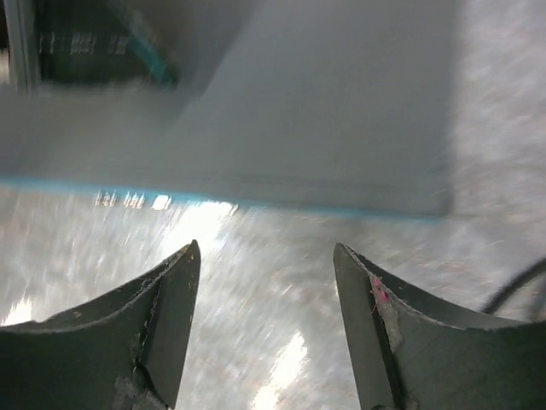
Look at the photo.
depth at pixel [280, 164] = 0.226 metres.
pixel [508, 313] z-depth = 0.243 metres.
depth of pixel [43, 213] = 0.301 metres.
